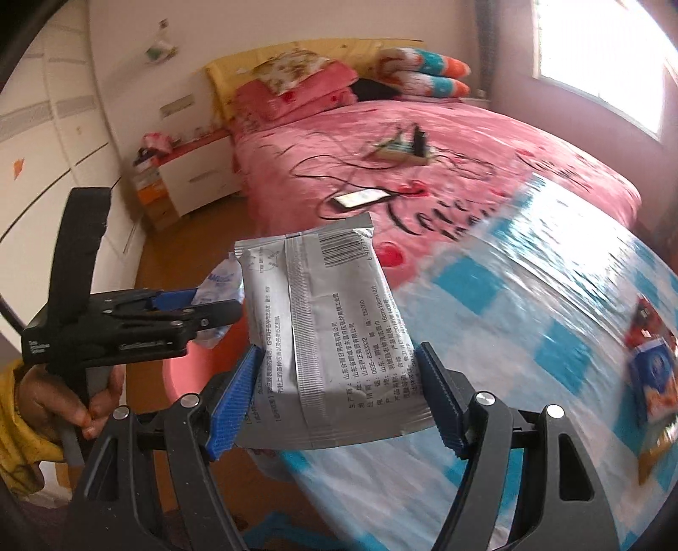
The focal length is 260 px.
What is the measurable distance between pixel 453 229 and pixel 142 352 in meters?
0.466

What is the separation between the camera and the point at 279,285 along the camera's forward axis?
13.8cm

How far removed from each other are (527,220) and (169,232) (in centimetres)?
187.4

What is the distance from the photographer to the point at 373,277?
0.135 metres

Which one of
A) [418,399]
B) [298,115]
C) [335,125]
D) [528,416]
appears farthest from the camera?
[298,115]

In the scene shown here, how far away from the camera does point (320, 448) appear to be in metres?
0.097

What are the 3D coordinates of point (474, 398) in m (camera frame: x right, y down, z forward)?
(0.042, 0.037, 0.069)

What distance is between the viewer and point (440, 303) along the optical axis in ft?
0.685

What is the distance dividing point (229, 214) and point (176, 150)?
65.2 cm

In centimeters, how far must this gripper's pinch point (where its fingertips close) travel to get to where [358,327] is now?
2.1

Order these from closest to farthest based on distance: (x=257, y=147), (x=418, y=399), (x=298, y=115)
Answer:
(x=418, y=399) < (x=257, y=147) < (x=298, y=115)

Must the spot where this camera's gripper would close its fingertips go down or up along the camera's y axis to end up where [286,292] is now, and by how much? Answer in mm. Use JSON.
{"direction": "up", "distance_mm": 30}

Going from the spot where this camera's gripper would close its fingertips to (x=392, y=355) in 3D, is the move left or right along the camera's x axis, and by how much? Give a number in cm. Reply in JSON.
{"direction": "right", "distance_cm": 2.0}

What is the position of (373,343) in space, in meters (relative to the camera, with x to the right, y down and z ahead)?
(0.014, 0.027, 0.110)

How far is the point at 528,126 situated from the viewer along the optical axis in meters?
1.153

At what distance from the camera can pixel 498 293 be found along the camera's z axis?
0.207 m

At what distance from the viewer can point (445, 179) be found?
0.582 m

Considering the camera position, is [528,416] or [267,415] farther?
[267,415]

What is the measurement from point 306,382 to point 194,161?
1.702 meters

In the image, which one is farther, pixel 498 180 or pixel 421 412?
pixel 498 180

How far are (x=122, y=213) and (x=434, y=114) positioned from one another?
1.997 metres

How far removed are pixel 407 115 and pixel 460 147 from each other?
0.542 m

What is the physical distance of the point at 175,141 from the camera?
4.638 ft

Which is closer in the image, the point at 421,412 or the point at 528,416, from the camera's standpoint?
the point at 528,416

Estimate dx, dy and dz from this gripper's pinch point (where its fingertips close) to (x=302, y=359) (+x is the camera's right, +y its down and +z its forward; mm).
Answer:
(-18, -3, -21)

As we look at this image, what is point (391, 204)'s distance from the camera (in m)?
0.505

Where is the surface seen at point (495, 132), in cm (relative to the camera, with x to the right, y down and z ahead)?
(71.7, -69.2, 91.4)
